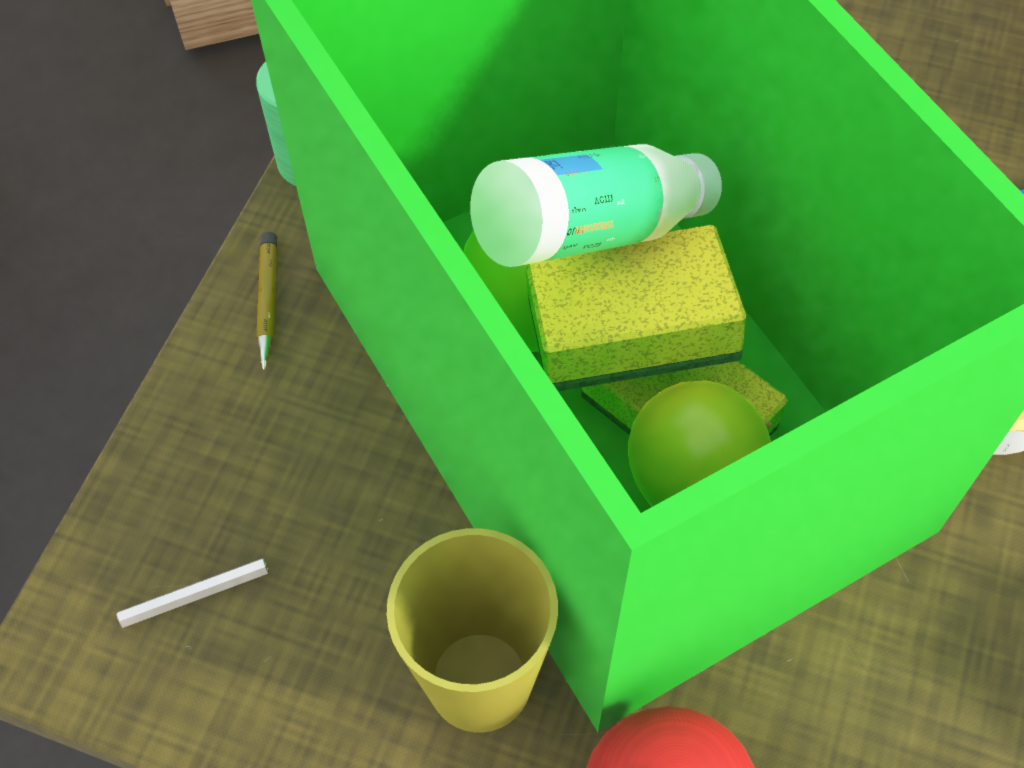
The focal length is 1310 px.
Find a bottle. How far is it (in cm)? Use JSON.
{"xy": [587, 201], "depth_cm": 54.9}
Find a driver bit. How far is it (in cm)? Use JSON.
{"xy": [192, 593], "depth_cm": 63.1}
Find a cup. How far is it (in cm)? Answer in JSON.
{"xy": [473, 624], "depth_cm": 61.3}
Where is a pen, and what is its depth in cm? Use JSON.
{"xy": [266, 294], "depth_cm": 71.4}
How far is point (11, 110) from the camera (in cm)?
191.6
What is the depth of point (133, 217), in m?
1.817
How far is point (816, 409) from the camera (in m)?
0.683
